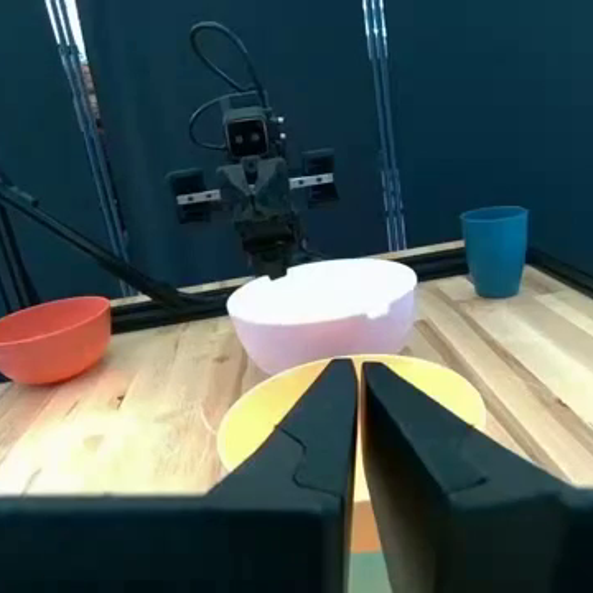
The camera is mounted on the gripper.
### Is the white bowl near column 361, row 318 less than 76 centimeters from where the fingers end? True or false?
True

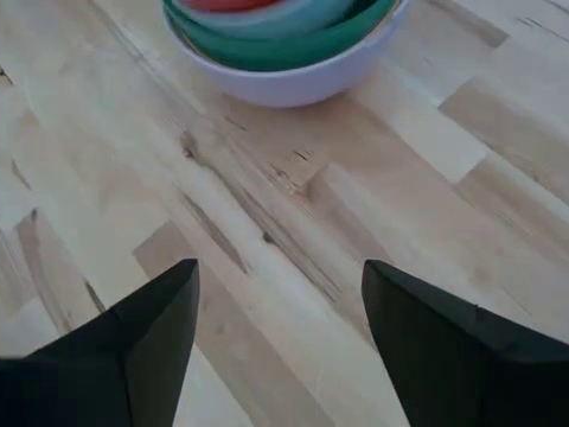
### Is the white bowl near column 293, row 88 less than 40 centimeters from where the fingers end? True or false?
True

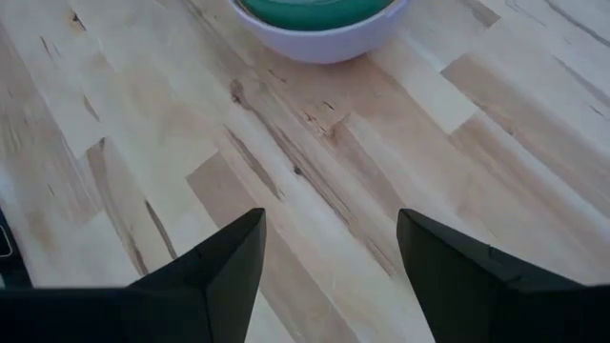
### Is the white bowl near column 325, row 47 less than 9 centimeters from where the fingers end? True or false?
False

